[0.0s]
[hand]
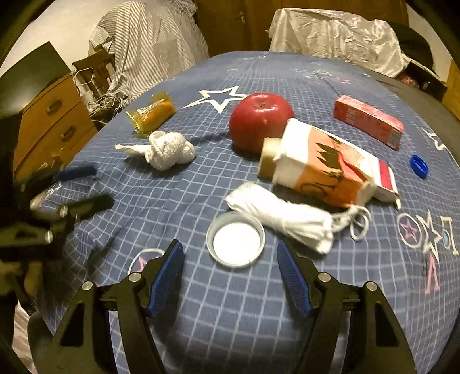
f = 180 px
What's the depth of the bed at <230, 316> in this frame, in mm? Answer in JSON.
{"estimate_mm": 95}
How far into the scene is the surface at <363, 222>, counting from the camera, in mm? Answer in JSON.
{"estimate_mm": 113}
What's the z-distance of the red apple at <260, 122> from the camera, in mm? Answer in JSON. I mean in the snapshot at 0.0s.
{"estimate_mm": 158}
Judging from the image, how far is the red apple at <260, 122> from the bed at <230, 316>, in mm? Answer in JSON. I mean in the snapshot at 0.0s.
{"estimate_mm": 164}
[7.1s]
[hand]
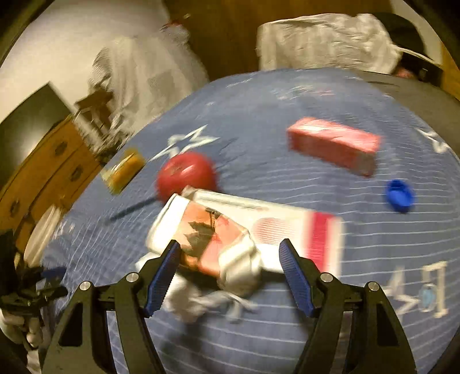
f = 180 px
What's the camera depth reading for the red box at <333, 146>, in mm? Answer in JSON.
{"estimate_mm": 192}
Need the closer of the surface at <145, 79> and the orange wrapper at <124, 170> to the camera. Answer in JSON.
{"estimate": "orange wrapper at <124, 170>"}
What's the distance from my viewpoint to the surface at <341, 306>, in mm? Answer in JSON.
{"estimate_mm": 52}
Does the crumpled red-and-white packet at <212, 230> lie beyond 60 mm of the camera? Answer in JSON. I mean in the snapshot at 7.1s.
{"estimate": true}
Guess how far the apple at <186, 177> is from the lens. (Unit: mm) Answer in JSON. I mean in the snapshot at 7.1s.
{"estimate_mm": 180}
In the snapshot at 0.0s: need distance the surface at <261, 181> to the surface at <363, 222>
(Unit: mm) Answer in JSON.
{"estimate_mm": 99}
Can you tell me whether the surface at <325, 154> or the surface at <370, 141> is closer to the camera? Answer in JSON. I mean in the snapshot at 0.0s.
{"estimate": "surface at <325, 154>"}
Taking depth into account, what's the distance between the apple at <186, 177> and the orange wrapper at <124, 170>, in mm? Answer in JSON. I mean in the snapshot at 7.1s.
{"estimate_mm": 207}
